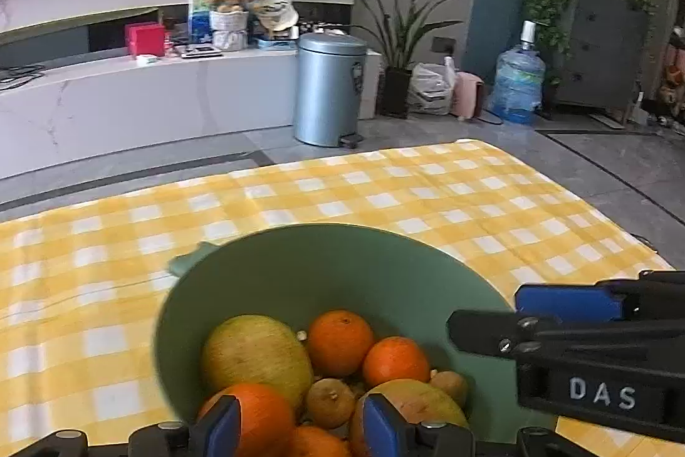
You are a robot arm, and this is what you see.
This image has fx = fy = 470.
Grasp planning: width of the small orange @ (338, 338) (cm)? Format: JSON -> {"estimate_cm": 4.0}
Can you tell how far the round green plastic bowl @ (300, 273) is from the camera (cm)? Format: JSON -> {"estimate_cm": 30.8}
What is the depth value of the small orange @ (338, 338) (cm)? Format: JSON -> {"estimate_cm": 29.0}
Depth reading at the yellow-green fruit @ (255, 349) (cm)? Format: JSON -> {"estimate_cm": 24.1}
